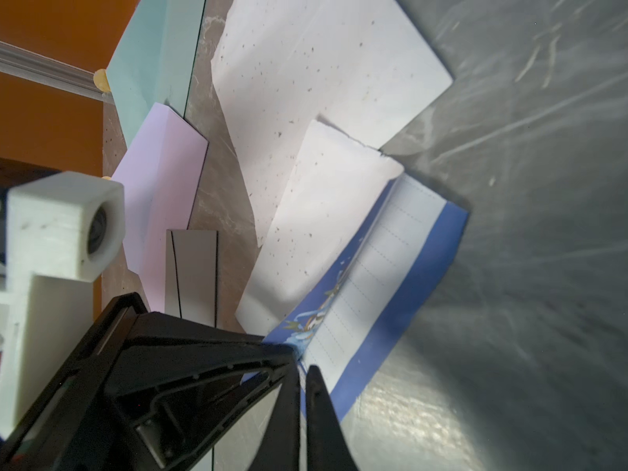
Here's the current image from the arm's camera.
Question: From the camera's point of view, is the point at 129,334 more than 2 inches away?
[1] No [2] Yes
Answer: [2]

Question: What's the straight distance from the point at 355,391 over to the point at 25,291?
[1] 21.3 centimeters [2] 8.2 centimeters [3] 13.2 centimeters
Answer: [3]

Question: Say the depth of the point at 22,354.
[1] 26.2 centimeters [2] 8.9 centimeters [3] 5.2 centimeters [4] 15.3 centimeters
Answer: [2]

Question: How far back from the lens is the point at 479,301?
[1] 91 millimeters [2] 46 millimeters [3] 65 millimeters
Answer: [1]

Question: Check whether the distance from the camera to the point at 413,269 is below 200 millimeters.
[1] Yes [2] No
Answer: [1]

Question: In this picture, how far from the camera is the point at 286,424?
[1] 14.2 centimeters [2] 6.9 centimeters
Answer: [2]

